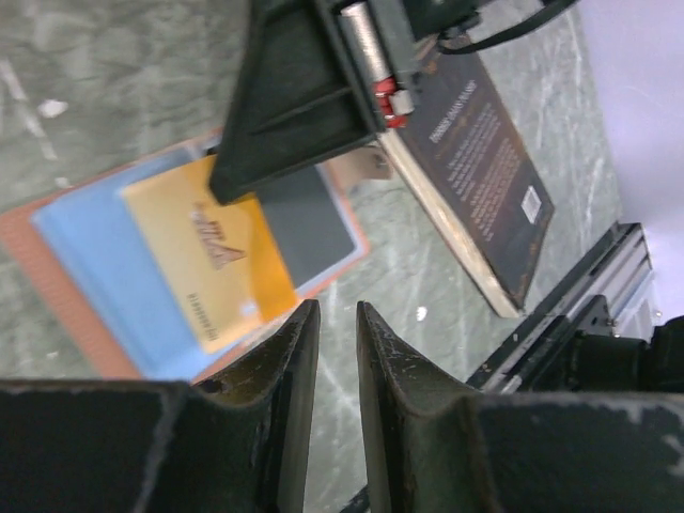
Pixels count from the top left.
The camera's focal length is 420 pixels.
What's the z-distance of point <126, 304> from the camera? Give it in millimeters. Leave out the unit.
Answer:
176
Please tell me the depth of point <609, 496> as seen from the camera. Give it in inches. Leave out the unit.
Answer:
1.2
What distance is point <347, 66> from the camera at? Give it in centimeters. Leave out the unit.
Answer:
16.1
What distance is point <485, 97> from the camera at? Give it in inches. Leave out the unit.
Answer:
13.8
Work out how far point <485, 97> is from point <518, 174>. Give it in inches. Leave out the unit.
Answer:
3.0
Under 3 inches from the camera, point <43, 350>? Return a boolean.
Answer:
False
